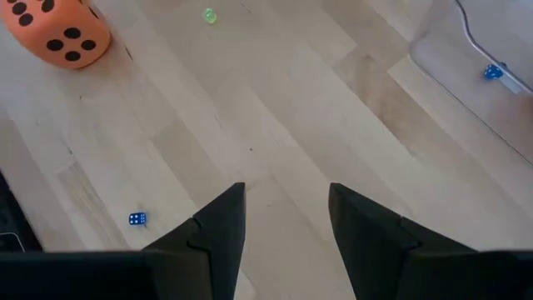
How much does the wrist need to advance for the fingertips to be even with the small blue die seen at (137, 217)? Approximately 0.18 metres.
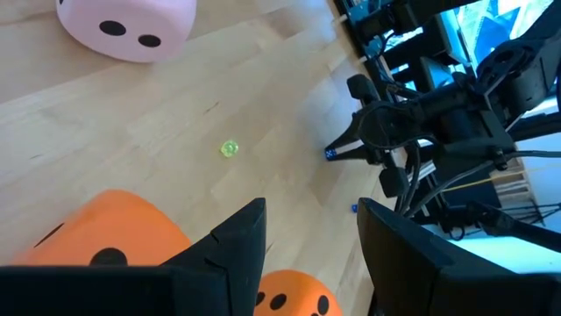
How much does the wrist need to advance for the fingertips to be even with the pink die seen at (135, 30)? Approximately 0.16 metres.
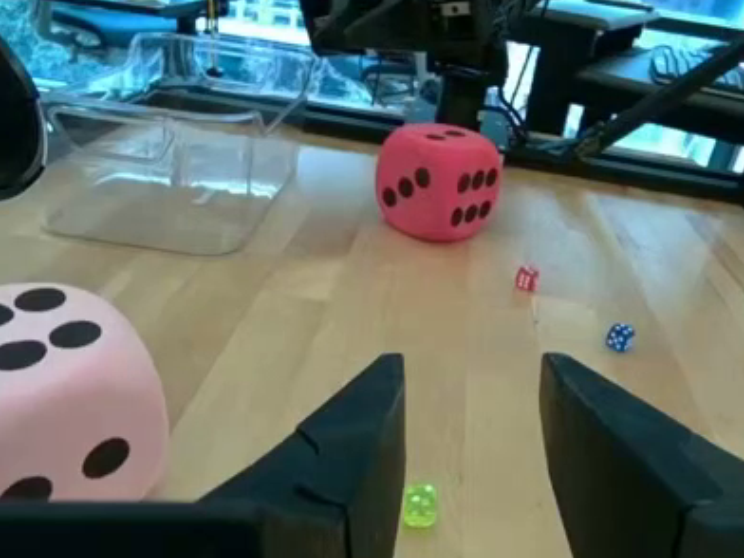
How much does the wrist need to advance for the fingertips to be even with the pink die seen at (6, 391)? Approximately 0.09 metres.
